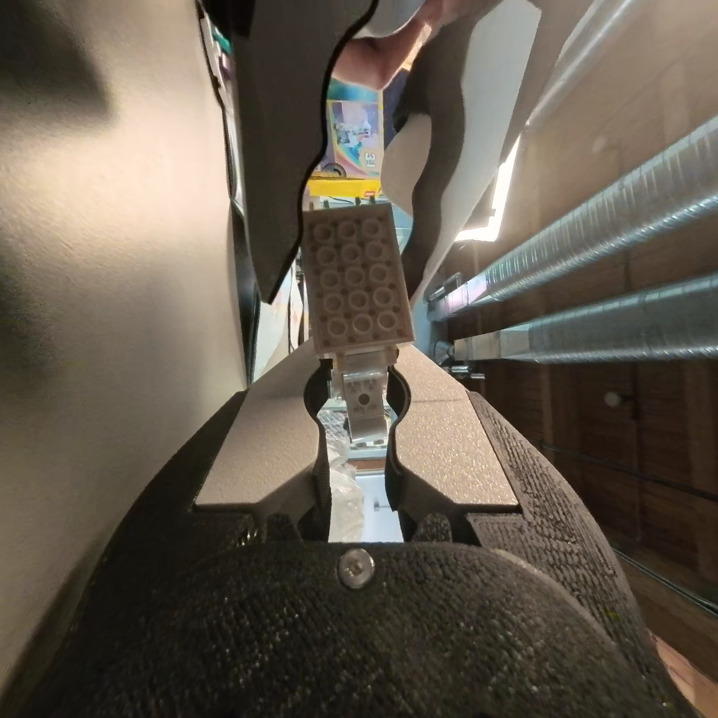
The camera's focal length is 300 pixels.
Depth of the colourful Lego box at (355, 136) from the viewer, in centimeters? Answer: Approximately 41.1 centimeters.
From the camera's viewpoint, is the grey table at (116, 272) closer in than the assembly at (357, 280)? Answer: Yep.
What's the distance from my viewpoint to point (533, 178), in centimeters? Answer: Approximately 328.7 centimeters.
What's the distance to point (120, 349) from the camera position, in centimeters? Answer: Approximately 7.7 centimeters.
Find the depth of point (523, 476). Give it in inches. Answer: Approximately 2.7 inches.
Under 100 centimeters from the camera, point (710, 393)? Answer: Nope.
